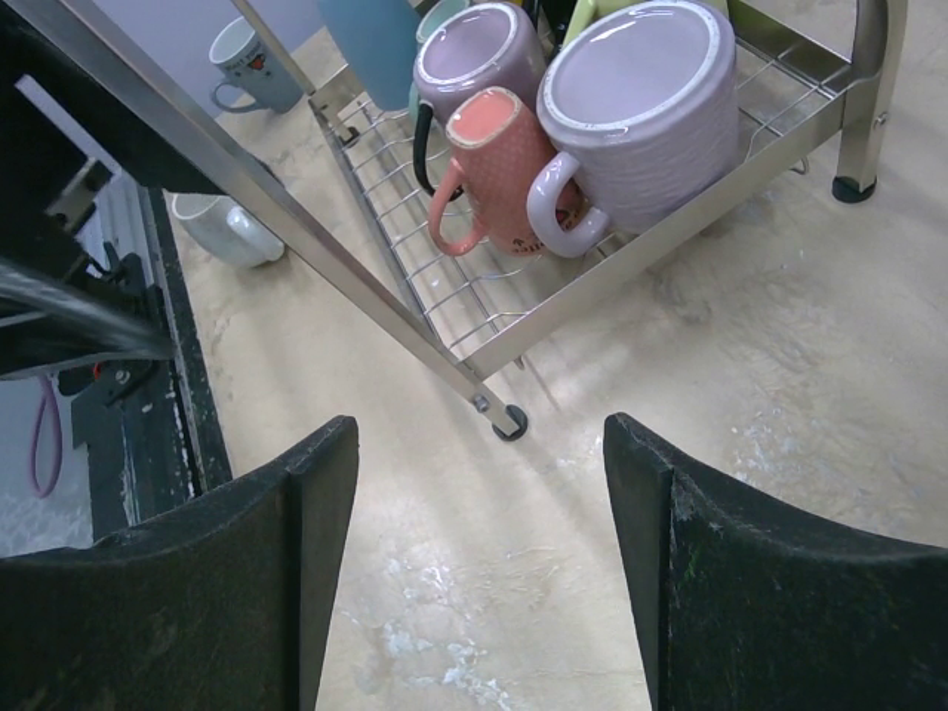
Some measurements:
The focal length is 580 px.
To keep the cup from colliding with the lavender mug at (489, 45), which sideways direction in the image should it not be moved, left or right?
left

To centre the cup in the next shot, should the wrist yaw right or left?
right

